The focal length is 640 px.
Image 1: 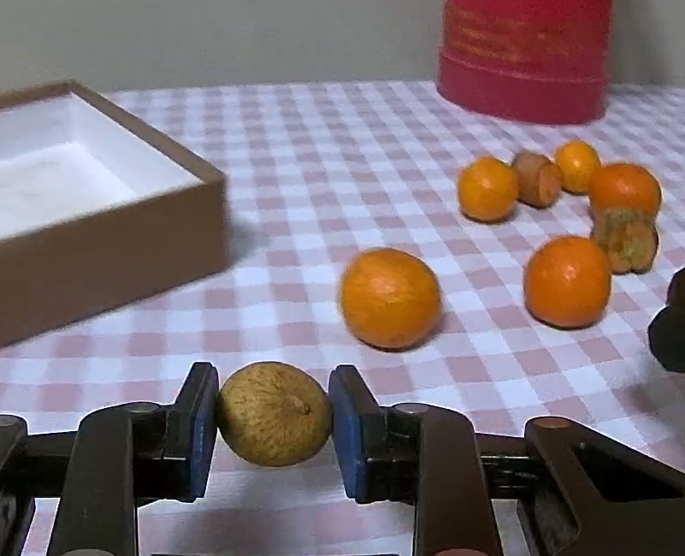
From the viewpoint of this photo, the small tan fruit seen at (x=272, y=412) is 13.6 cm away.
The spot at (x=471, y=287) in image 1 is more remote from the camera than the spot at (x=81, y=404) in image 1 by 7.8 cm.
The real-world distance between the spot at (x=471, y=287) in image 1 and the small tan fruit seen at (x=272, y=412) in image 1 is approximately 16.7 cm.
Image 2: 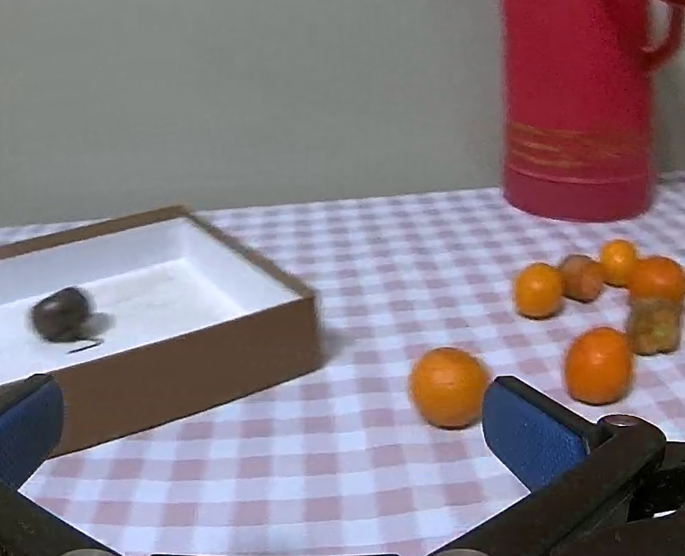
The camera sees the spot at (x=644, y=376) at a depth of 31.9 cm.
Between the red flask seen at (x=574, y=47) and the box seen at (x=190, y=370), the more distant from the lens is the red flask.
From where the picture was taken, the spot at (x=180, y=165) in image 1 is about 29.5 cm away.
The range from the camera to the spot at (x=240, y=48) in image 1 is 56.1 cm.
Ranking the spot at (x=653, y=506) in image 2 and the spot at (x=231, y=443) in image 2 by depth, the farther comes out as the spot at (x=231, y=443) in image 2.
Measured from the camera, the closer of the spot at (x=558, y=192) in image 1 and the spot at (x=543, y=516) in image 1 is the spot at (x=543, y=516) in image 1.
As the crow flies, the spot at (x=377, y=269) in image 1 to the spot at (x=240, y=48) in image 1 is 40.2 cm.
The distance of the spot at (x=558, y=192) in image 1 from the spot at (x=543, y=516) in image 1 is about 29.5 cm.
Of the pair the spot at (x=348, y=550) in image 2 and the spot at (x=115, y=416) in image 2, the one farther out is the spot at (x=115, y=416) in image 2.
